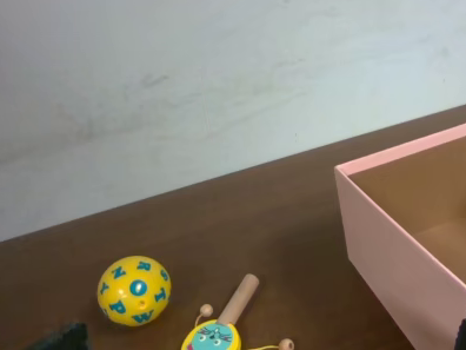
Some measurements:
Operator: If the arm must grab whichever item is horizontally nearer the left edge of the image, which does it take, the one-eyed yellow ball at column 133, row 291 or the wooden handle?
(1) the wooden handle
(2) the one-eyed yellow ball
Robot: 2
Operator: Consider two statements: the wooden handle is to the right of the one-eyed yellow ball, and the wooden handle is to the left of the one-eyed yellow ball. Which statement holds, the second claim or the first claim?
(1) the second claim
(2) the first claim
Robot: 2
